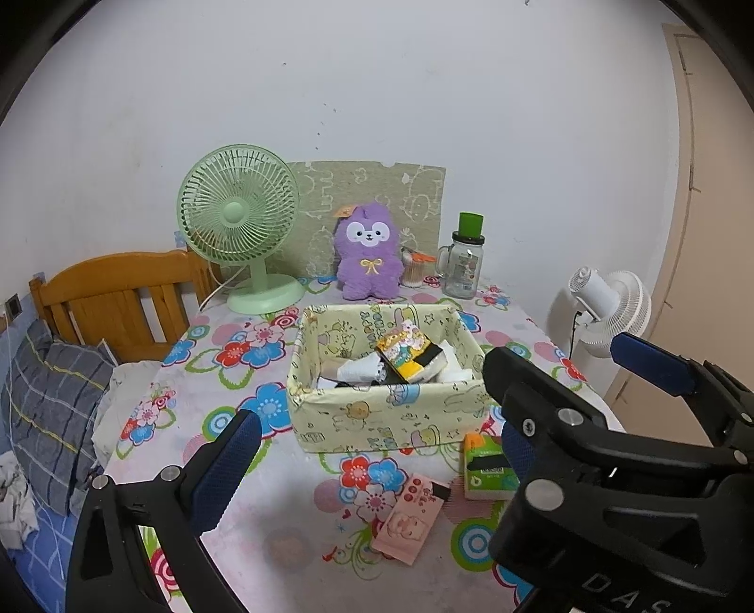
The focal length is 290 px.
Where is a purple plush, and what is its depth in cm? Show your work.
Location: (370, 269)
Endpoints: (339, 254), (397, 249)
Span in the image = √((397 − 339)² + (254 − 249)²) = 58 px
Physical span ≈ 12.4 cm
Distance from the camera = focal length × physical span ÷ span in the image = 290 × 12.4 ÷ 58 = 62.0 cm
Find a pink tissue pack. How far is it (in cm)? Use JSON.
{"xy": [401, 535], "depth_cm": 20.6}
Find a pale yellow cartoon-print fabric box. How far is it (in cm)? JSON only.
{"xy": [365, 418], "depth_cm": 25.2}
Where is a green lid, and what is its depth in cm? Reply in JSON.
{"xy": [470, 222], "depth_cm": 55.1}
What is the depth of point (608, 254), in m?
0.783
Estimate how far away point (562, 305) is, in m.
0.863
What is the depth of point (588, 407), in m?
0.059
